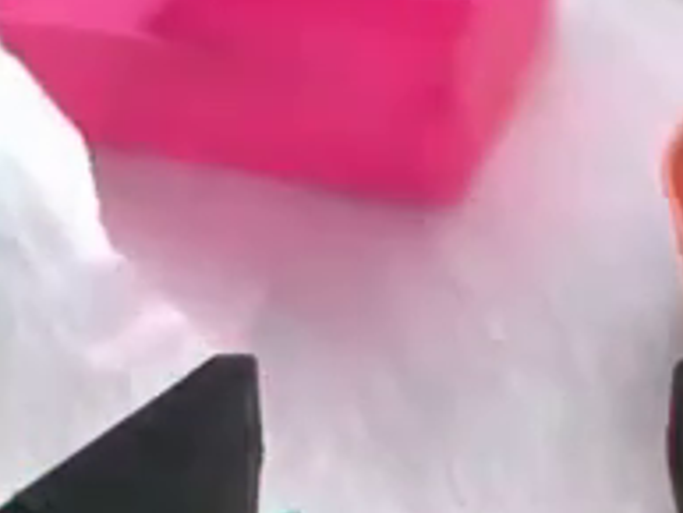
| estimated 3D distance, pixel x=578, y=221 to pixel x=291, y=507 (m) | 0.13 |
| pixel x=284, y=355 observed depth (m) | 0.36 |
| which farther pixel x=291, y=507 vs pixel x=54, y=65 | pixel x=54, y=65 |
